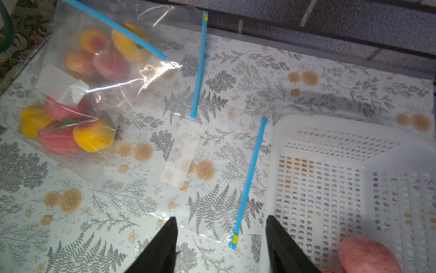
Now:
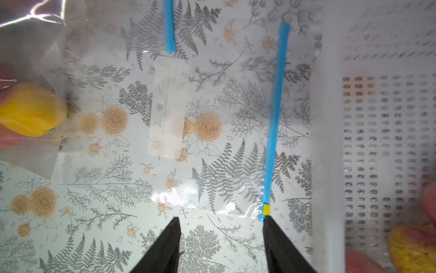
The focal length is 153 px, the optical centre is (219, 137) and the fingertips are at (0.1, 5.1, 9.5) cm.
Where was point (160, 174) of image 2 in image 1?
[165, 197]
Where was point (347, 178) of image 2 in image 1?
[293, 226]
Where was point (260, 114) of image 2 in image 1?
[242, 169]
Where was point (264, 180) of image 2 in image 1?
[237, 216]
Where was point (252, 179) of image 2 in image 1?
[229, 213]
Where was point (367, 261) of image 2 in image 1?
out of view
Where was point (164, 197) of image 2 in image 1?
[164, 215]
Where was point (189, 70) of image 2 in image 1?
[201, 131]
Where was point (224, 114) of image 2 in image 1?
[218, 164]
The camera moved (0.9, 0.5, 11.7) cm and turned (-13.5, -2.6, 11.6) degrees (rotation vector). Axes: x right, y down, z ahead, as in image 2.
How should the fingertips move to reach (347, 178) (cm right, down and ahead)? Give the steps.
In image 1: (293, 226)
Lens distortion: small
Corrected for the turn = (293, 226) rotated by (13.5, 2.6, -11.6) degrees = (307, 169)
Shift in x = 307 − 347 = -40 px
Pixels from centre = 307 − 219 = 88 px
Depth = (focal length × move right − pixels from centre × move ahead) / shift = (153 × 0.9 − 88 × 11.7) / (-40) = (137.7 − 1029.6) / (-40) = -891.9 / (-40) = 22.3 cm
Right of the camera ≈ 18.6 cm
Down from the camera ≈ 5.5 cm
Offset = (right, down, depth) − fingertips = (18.6, 5.5, 22.3) − (0.1, 5.1, 9.5) = (18.5, 0.4, 12.8) cm
Between the fingers? no
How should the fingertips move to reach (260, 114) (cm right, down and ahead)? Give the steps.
In image 1: (242, 169)
Lens distortion: small, but non-square pixels can throw off triangulation
Estimated depth ≈ 22.2 cm
Right of the camera ≈ 5.9 cm
Down from the camera ≈ -3.1 cm
Offset = (right, down, depth) − fingertips = (5.9, -3.1, 22.2) − (0.1, 5.1, 9.5) = (5.8, -8.2, 12.7) cm
Between the fingers? no
